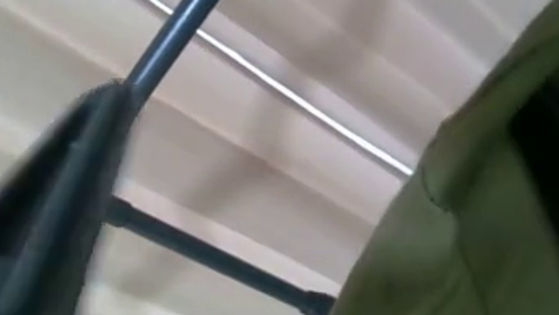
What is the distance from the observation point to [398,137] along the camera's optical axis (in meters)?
0.70

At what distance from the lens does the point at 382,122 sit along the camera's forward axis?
0.68m

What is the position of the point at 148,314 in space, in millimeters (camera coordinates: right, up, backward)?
(-175, -209, -730)

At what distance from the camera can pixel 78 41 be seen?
0.53 metres

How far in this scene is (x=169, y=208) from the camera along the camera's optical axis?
655mm

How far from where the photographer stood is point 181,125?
23.86 inches

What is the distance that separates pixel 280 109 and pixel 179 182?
0.15m

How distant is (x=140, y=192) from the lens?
635mm

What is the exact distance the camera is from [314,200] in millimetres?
700

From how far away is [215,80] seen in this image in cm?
58.9

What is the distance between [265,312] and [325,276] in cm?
9.9

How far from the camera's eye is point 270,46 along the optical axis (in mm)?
589

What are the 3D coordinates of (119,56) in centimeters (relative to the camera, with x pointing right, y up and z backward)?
(-16.7, 10.7, -55.0)

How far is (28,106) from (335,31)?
0.34 metres

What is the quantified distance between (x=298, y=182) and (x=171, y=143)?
0.17 metres

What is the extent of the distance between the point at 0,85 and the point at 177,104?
0.589ft

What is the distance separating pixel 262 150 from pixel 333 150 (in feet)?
0.31

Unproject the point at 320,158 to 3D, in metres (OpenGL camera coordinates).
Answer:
(0.053, 0.001, -0.674)
